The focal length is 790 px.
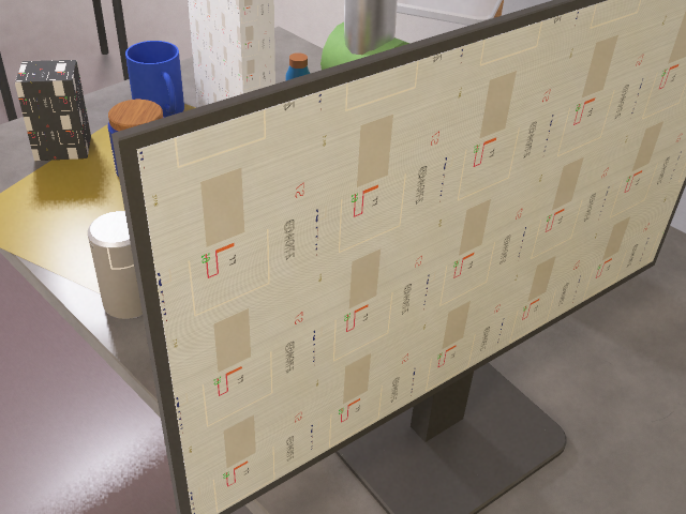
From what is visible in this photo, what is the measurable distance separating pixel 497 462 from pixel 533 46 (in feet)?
1.480

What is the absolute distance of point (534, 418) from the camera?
2.858ft

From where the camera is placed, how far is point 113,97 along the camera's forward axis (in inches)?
54.41

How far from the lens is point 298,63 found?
1280mm

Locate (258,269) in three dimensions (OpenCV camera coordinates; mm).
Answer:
(-54, 8, 513)

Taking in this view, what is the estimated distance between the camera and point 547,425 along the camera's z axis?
86.4 centimetres

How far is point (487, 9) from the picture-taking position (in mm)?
2242

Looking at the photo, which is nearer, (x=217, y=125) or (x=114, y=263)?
(x=217, y=125)

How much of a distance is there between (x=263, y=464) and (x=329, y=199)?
0.252 meters

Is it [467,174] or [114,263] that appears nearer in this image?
[467,174]

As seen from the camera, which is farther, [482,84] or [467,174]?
[467,174]

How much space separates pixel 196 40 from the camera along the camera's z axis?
4.145ft

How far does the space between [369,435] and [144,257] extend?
461 mm

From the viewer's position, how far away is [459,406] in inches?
33.15

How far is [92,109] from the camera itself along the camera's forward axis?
134.9 centimetres

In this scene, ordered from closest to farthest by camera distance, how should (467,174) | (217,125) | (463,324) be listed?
(217,125)
(467,174)
(463,324)

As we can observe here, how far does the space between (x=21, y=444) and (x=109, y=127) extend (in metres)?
0.801

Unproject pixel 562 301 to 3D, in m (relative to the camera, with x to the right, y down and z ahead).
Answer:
(0.229, 0.046, 0.828)

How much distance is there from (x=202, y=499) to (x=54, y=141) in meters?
0.765

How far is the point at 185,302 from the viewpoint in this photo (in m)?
0.489

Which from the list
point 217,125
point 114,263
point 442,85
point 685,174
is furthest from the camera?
point 114,263

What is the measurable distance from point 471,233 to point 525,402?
1.047 feet

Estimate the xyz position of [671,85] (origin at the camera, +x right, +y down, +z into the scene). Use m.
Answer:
(0.295, -0.154, 0.711)
